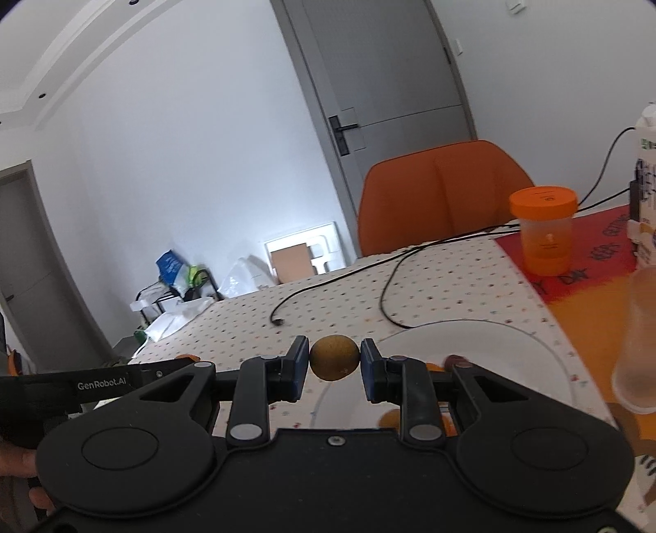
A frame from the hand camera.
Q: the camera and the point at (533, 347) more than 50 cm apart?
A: Nope
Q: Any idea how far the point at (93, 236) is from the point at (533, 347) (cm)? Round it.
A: 288 cm
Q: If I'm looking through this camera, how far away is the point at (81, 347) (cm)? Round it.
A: 196 cm
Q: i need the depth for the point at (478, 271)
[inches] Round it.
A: 17 in
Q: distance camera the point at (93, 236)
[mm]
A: 1985 mm
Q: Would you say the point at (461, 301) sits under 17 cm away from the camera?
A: Nope
